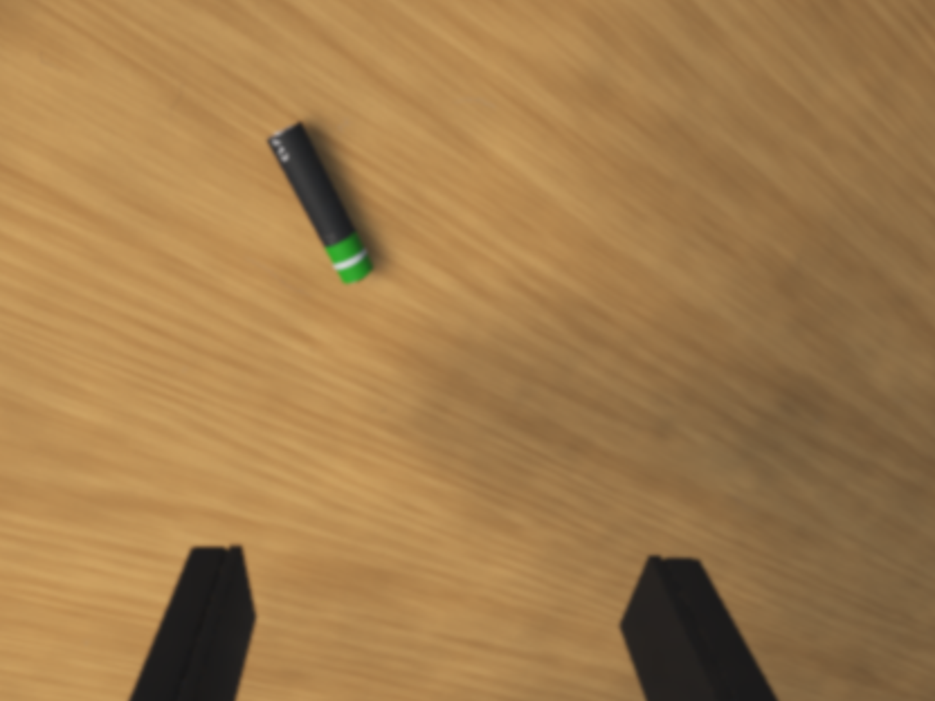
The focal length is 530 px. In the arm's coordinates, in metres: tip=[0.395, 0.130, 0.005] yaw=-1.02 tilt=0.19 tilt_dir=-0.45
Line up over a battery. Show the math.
Battery: at (320, 203)
Going straight down, the gripper lands at: (383, 374)
Gap right in the picture: about -0.019 m
Gap up in the picture: about 0.057 m
Picture right, in the arm's axes = (cos(yaw), sin(yaw)) = (cos(-1.02), sin(-1.02)) = (0.523, -0.852)
Picture up, in the arm's axes = (-sin(yaw), cos(yaw)) = (0.852, 0.523)
Move = gap right * picture right + gap up * picture up = -0.019 * (0.523, -0.852) + 0.057 * (0.852, 0.523) = (0.039, 0.046) m
New position = tip + move = (0.395, 0.130) + (0.039, 0.046) = (0.434, 0.176) m
Length of the move = sqrt(0.039^2 + 0.046^2) = 0.060 m
Lined up to begin with (within 0.02 m)? 0.060 >= 0.02, so no
